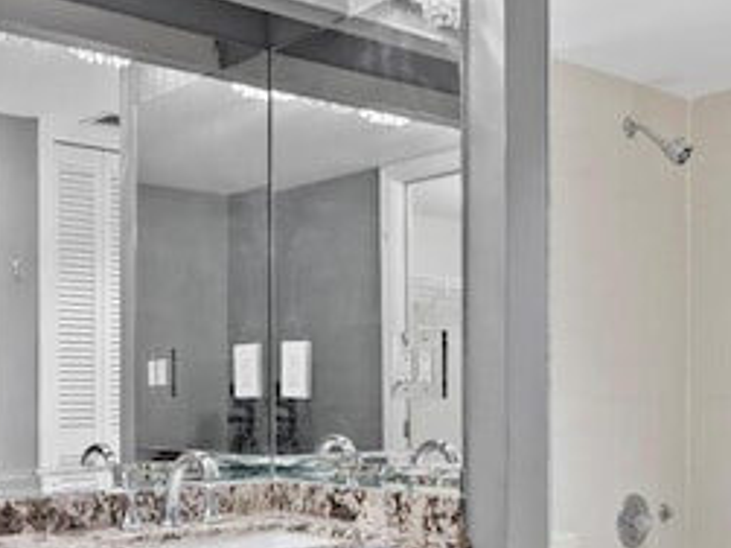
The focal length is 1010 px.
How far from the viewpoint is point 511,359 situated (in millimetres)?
2126

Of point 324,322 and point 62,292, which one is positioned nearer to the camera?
point 62,292

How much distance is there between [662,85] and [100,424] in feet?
8.48

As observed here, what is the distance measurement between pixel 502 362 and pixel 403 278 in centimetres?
45

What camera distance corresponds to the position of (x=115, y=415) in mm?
2238

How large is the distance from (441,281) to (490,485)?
0.48m

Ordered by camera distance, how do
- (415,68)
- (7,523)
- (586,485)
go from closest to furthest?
(7,523) < (415,68) < (586,485)

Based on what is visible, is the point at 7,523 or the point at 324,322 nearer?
the point at 7,523

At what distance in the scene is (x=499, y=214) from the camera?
7.10 ft

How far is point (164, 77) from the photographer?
2.45 meters

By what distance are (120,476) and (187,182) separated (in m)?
0.79

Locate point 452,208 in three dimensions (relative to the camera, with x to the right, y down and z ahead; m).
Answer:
(0.17, -0.13, 2.29)

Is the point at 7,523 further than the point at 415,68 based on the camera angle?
No

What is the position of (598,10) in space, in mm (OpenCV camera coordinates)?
(629, -733, 3215)

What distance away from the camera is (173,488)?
7.05 feet

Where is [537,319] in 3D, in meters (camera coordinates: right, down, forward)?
(0.34, 0.10, 2.21)

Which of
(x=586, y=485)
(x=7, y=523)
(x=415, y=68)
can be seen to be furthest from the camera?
(x=586, y=485)

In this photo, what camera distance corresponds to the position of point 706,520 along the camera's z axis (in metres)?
3.92

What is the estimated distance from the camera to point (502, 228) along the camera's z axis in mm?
2161

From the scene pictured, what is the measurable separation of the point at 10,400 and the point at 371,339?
937 millimetres

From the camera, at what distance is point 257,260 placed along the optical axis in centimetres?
269

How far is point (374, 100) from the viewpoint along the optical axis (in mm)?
2547

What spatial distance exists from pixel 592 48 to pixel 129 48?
5.62 ft
